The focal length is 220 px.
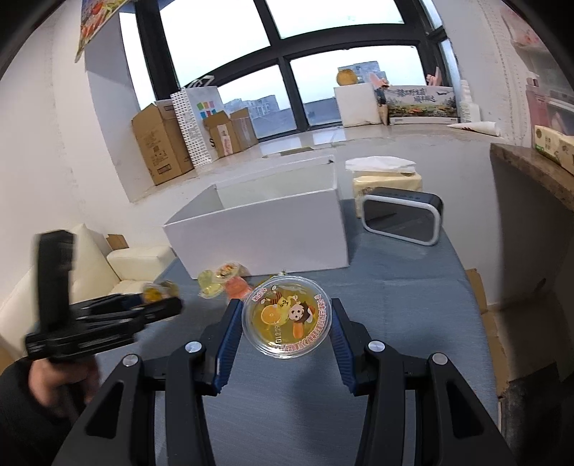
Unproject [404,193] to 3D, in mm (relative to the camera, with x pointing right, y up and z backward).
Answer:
(191, 86, -301)

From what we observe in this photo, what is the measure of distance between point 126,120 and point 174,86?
17.28 inches

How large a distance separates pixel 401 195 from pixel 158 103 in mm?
1006

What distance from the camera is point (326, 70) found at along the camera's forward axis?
79.4 cm

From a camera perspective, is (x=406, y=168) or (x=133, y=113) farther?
(x=133, y=113)

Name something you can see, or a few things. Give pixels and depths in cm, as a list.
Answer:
- grey-blue woven cloth (394, 286): 24.9 cm
- yellow tissue pack (387, 182): 34.7 cm
- white box (265, 233): 29.6 cm
- round lidded cup (287, 317): 10.7 cm
- black speaker (401, 218): 29.8 cm

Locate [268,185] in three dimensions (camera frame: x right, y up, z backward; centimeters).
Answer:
(-3.1, 13.5, -46.4)

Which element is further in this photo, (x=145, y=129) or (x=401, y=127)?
(x=145, y=129)

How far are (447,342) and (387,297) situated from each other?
9.6 centimetres

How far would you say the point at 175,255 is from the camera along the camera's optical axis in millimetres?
938

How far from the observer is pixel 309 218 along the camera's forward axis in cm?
27.2

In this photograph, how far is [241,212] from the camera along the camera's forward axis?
0.929ft

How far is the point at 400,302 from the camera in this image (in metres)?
0.227

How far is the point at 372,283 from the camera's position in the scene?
0.266m

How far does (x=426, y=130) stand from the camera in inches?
18.59

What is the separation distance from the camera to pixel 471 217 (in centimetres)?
47.0

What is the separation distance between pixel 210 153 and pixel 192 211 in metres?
0.619

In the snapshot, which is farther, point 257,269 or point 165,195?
point 165,195
